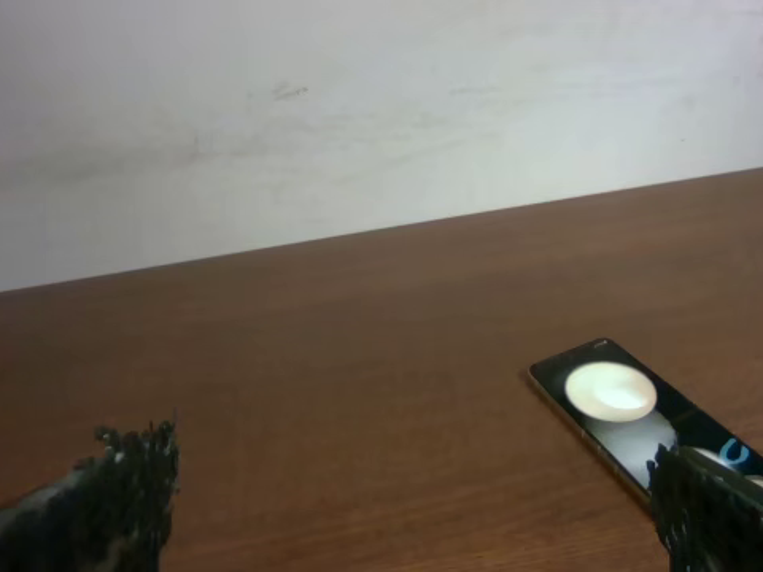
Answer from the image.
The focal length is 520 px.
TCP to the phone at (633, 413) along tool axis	179 mm.
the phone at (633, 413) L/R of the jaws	Right.
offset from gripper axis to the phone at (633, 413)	Right: 129 mm, down: 137 mm.
